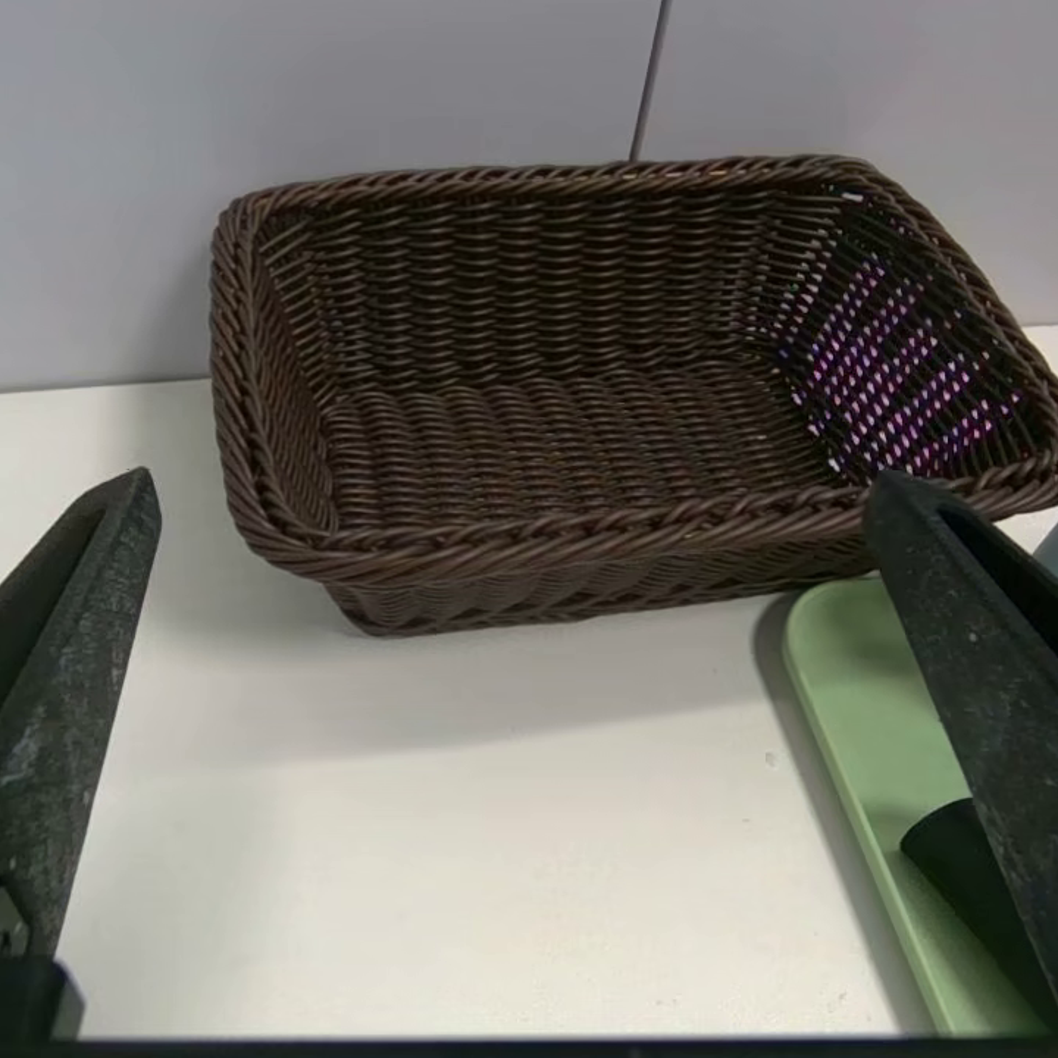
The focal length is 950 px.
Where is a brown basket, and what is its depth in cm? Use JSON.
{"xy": [612, 382], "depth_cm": 46.1}
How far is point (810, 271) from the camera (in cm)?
44.1
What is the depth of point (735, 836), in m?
0.331
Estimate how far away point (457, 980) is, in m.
0.300
